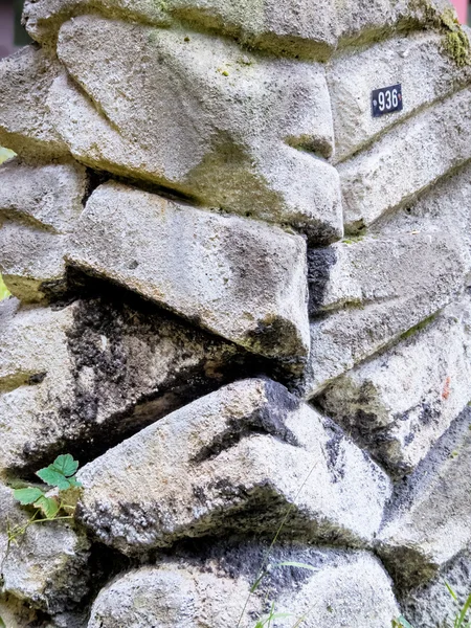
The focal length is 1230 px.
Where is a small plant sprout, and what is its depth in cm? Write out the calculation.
Pixel: (52, 500)
Endpoints: (10, 541), (77, 463)
Apparent span = √((77 - 10)² + (541 - 463)²) = 103 px
Actual span ≈ 18.4 cm
Distance = focal length · actual span / apparent span = 1230 · 18.4 / 103 = 219.7 cm
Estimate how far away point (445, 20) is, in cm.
256.6
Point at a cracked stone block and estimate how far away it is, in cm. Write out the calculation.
Pixel: (233, 475)
Endpoints: (83, 484), (378, 467)
Apparent span = √((378 - 83)² + (484 - 467)²) = 295 px
Actual span ≈ 51.0 cm
Distance = focal length · actual span / apparent span = 1230 · 51.0 / 295 = 212.6 cm
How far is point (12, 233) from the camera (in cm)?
232.7
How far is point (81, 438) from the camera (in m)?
2.25
